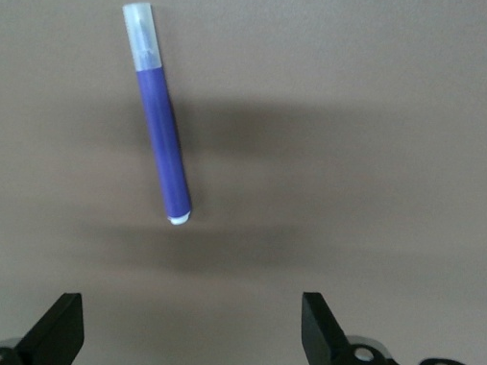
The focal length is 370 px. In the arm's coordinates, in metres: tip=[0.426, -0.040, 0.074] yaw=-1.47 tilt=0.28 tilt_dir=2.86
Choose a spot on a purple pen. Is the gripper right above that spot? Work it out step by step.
Purple pen: at (161, 133)
Going straight down, the gripper lands at: (213, 213)
Gap right in the picture ≈ -0.029 m
Gap up in the picture ≈ 0.055 m
Picture right, in the arm's axes = (cos(yaw), sin(yaw)) = (cos(-1.47), sin(-1.47)) = (0.101, -0.995)
Picture up, in the arm's axes = (-sin(yaw), cos(yaw)) = (0.995, 0.101)
Move = gap right × picture right + gap up × picture up = -0.029 × (0.101, -0.995) + 0.055 × (0.995, 0.101) = (0.052, 0.034) m
Goal = tip + move = (0.426, -0.040) + (0.052, 0.034) = (0.478, -0.006) m
Length of the move = √(0.052² + 0.034²) = 0.062 m
Lined up (within 0.02 m)? 0.062 ≥ 0.02, so no
